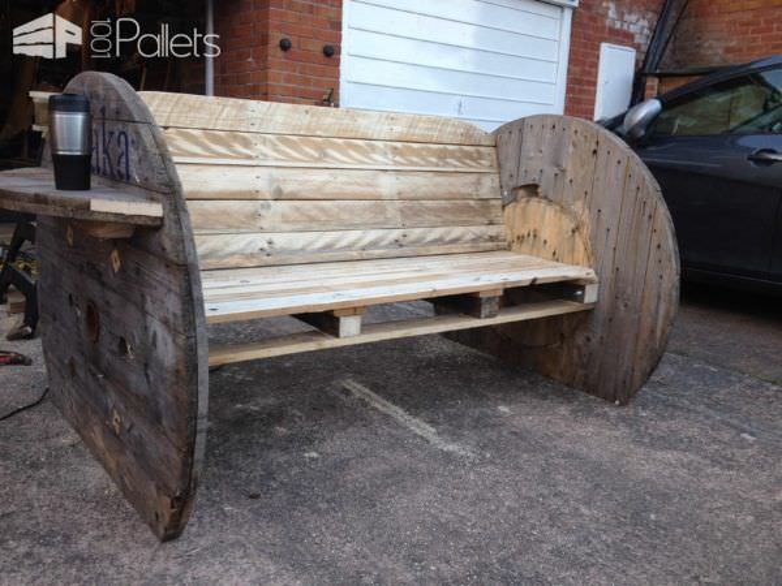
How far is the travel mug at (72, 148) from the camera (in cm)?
199.9
